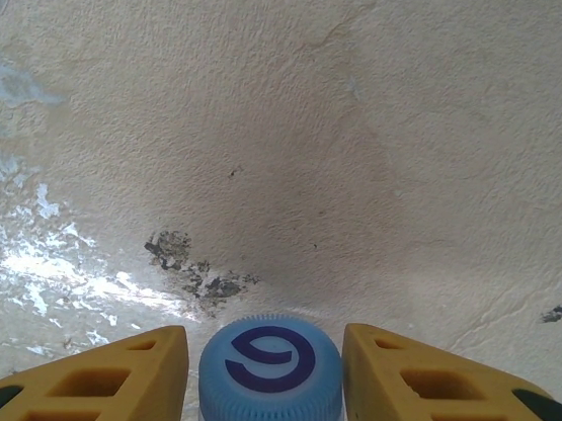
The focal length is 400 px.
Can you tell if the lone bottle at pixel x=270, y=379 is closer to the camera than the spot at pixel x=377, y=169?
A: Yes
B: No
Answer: A
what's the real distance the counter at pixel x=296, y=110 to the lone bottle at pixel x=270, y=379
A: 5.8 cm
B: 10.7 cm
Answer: A
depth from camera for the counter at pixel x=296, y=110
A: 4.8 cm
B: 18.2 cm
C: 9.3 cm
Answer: C
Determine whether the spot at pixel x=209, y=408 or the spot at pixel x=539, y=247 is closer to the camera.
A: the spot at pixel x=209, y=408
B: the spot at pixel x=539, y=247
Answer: A
